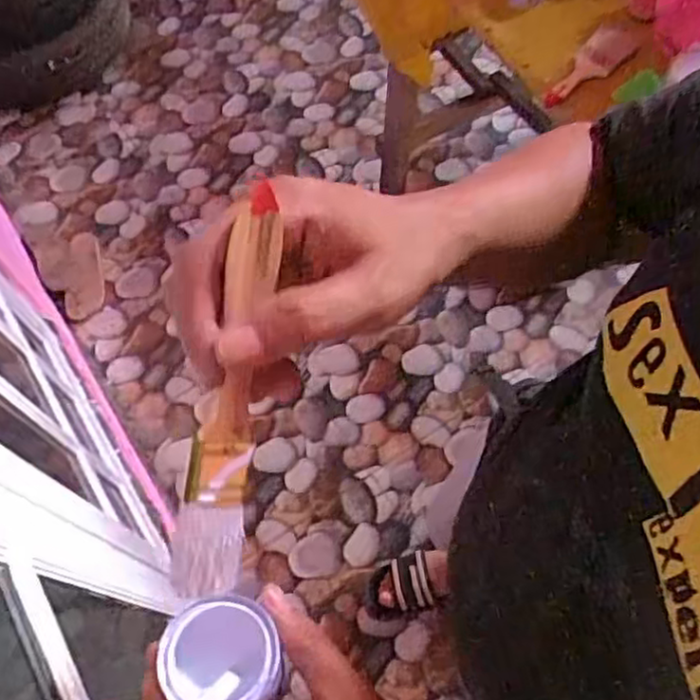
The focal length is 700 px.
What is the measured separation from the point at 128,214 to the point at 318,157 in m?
0.534

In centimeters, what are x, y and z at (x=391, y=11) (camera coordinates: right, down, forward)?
(10.6, -86.5, 179.6)

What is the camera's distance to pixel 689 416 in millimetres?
293

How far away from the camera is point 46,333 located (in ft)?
4.852

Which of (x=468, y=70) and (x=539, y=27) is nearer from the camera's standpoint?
(x=539, y=27)

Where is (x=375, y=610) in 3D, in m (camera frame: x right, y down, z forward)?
(0.050, 0.518, 1.398)

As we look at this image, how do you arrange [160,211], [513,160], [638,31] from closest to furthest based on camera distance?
[513,160] < [638,31] < [160,211]

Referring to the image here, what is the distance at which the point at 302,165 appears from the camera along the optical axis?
1.927 meters

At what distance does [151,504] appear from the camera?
4.471ft

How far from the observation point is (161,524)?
1.343m

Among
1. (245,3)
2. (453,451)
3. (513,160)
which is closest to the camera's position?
(513,160)

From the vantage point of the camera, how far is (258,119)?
6.579 ft

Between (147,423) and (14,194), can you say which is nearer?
(147,423)

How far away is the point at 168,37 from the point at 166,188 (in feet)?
1.991

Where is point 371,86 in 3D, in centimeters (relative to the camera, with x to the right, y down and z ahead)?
(6.3, -77.3, 206.2)

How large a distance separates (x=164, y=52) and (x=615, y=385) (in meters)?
2.185

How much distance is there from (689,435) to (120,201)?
1818 mm

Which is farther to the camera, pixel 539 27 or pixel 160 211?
pixel 160 211

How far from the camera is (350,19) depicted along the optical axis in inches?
88.22

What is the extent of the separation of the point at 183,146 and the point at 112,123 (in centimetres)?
24.4

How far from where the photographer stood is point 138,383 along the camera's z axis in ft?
5.414

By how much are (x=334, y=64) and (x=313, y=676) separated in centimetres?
205.1

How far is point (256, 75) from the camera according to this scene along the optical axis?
2079 millimetres
